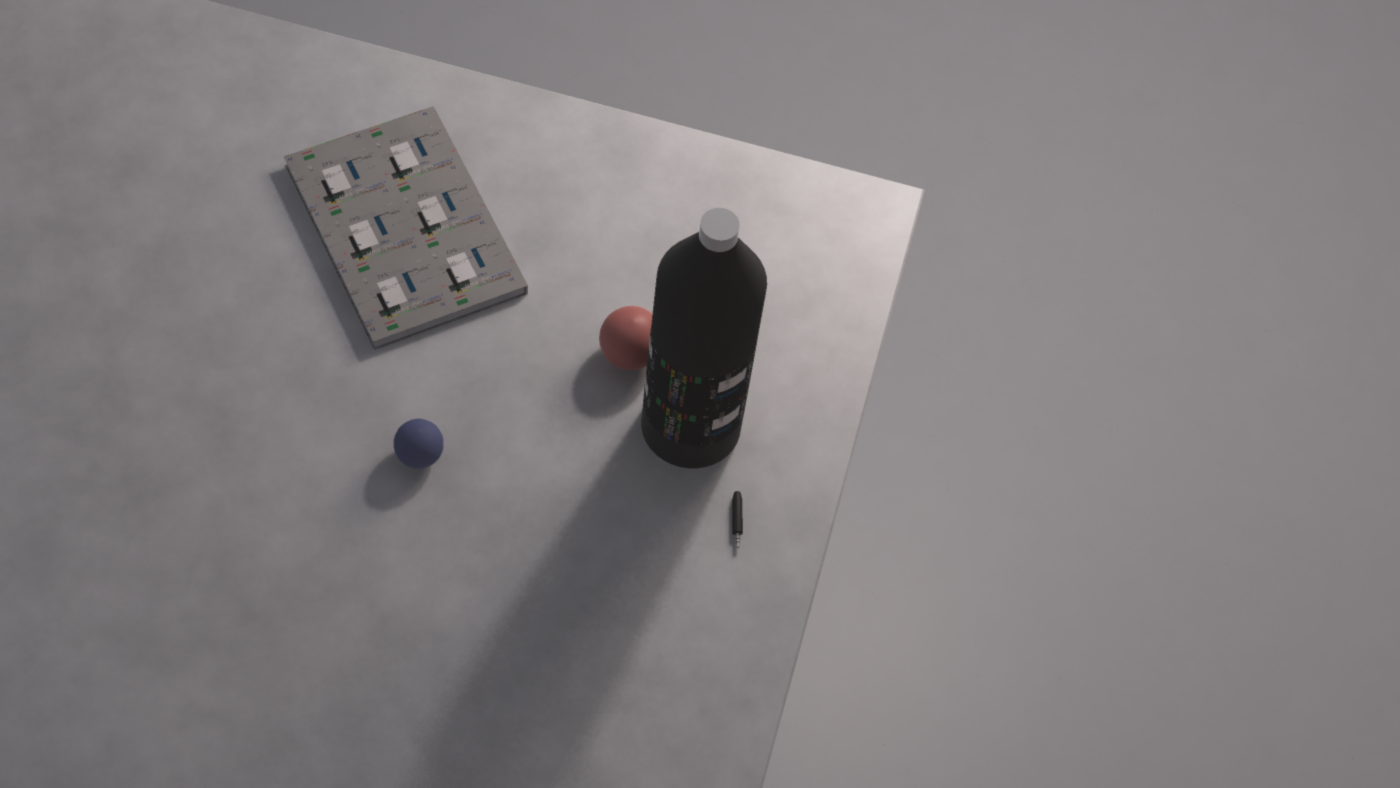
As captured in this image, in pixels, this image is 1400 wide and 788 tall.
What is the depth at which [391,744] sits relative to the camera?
1.888 metres

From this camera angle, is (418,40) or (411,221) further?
(418,40)

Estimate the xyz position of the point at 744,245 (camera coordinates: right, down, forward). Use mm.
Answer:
(35, -116, 1832)

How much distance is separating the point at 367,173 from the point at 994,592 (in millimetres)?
1026

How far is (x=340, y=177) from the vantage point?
7.033 ft

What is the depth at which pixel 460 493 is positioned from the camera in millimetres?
2007

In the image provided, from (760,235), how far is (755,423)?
19.9 cm

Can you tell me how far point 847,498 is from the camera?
2.854 metres

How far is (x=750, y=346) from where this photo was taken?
1.895m

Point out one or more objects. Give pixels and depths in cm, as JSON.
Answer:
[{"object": "book", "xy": [405, 227], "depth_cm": 212.1}, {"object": "bottle", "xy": [702, 343], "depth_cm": 185.7}]

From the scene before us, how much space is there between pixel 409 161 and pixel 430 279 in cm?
13.1

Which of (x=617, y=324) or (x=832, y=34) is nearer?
(x=617, y=324)

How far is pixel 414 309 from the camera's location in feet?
6.819

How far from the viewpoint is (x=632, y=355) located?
6.696ft

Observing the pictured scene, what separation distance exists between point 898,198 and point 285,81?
0.587m

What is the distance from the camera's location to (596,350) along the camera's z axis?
2.089 m

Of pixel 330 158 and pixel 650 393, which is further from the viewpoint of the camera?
pixel 330 158

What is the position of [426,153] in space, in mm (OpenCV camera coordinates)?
(-252, -221, 2164)
